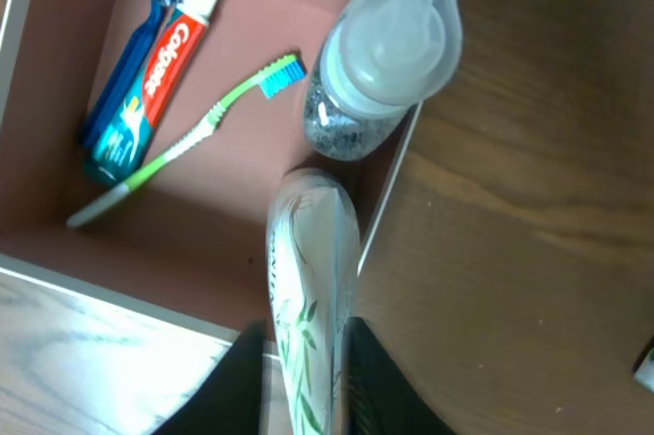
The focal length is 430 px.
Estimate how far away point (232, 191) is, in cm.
29.4
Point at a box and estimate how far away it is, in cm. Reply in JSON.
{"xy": [166, 260], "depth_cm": 28.7}
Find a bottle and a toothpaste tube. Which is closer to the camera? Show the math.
Bottle: pixel (386, 62), depth ≈ 11.9 cm
Toothpaste tube: pixel (118, 150), depth ≈ 27.8 cm
Depths: 11.9 < 27.8
Closer to the camera: bottle
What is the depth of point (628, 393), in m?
0.319
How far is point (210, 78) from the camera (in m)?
0.282
